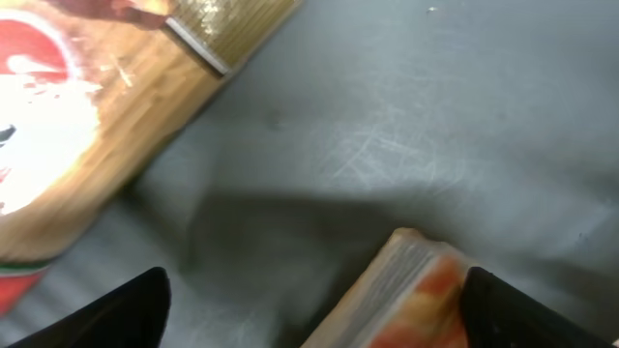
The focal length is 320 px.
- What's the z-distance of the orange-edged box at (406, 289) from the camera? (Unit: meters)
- about 0.080 meters
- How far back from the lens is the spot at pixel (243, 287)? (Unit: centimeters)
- about 10.9 centimeters
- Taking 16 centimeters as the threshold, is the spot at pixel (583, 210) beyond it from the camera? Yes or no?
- no
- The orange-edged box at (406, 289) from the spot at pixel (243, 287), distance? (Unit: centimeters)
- about 5.7 centimeters
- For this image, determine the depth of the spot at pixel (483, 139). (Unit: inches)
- about 3.9 inches
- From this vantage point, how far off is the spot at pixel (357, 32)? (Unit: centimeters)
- about 9.5 centimeters
